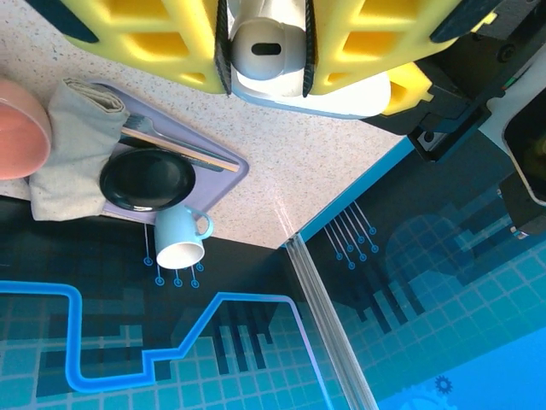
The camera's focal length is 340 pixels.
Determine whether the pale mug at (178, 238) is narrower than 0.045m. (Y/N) N
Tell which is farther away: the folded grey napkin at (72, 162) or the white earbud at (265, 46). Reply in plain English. The farther one is the folded grey napkin.
